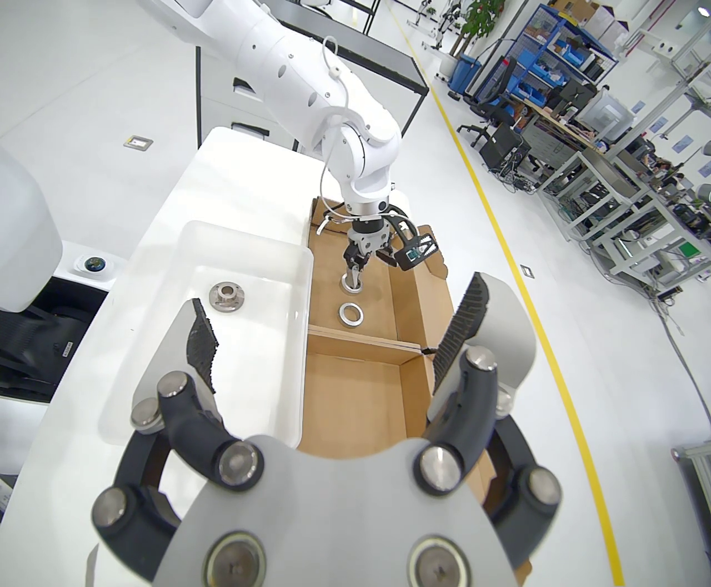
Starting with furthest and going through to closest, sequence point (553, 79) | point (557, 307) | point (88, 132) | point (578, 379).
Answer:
point (553, 79) → point (557, 307) → point (578, 379) → point (88, 132)

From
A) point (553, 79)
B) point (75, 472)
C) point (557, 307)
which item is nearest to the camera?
point (75, 472)

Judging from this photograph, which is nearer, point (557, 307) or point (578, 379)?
point (578, 379)

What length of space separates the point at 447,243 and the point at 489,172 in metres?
1.892

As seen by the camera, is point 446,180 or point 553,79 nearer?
point 446,180

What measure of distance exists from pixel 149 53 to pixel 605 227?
5197 mm

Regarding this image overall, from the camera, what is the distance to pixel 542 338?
182.5 cm

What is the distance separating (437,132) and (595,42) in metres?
3.126

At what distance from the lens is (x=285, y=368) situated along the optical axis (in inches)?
16.41

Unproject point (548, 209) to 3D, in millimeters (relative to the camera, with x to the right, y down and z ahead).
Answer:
(2655, -943, 3269)

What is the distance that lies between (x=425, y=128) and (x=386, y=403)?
376.3cm

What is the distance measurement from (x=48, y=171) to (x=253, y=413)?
169.3 cm

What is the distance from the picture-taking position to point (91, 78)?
171.3 cm

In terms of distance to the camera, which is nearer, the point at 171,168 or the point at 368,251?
the point at 368,251

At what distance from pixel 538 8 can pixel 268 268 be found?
237.90 inches

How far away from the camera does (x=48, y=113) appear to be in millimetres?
1411

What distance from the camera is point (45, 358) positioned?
585 mm

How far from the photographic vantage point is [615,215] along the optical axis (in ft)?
9.500

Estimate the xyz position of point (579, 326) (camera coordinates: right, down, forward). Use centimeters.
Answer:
(195.7, 34.7, 207.1)

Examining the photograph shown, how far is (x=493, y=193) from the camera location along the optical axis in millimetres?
2921

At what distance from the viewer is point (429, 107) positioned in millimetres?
3904

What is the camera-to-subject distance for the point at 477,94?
482.8cm

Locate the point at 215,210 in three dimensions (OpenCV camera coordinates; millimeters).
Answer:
(-262, -151, 555)
